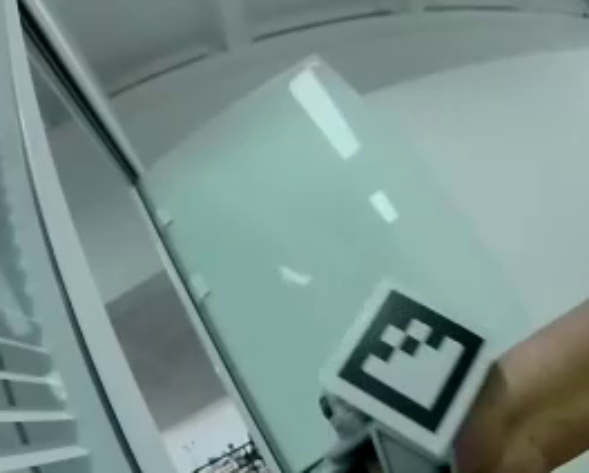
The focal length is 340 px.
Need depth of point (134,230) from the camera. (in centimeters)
186.4 centimeters from the camera.
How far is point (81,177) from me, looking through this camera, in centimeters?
The camera is 207.8 centimeters from point (81,177).
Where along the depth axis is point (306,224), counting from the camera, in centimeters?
I'd say 119.8 centimeters.
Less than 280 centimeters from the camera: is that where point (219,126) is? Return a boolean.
true
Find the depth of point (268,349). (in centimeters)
Roughly 108.4 centimeters from the viewpoint.
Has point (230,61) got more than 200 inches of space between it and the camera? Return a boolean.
false
